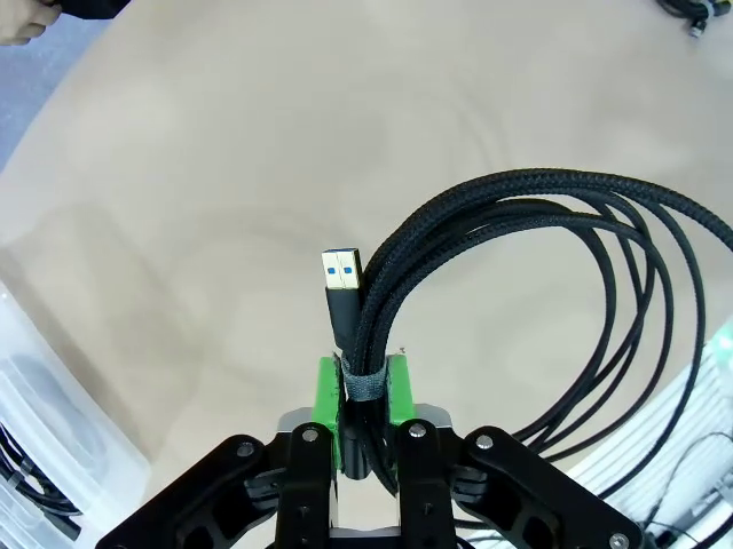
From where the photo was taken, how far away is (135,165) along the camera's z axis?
28.7cm

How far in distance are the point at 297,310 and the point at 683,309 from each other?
1.203 ft

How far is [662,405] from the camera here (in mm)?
521

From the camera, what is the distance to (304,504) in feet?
0.27

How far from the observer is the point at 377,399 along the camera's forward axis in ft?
0.47

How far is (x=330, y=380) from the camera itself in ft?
0.43

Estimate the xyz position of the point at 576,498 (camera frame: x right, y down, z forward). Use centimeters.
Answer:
(4.9, 5.0, 7.8)

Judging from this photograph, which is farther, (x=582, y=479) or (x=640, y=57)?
(x=582, y=479)

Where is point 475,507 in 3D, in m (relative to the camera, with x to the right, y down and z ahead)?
(0.031, 0.063, 0.101)

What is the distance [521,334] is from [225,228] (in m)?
0.25

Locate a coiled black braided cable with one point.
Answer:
(540, 296)

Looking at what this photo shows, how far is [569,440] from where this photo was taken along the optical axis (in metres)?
0.35

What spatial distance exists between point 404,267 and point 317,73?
212mm

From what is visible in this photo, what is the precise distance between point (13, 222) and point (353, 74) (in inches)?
13.58

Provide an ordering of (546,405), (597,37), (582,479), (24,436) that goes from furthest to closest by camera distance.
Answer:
(582,479)
(546,405)
(597,37)
(24,436)

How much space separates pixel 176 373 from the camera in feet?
1.08

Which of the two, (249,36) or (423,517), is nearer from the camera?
(423,517)

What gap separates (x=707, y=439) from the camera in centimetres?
54.7

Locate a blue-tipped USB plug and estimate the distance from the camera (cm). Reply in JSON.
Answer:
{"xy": [343, 280], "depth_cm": 12.9}
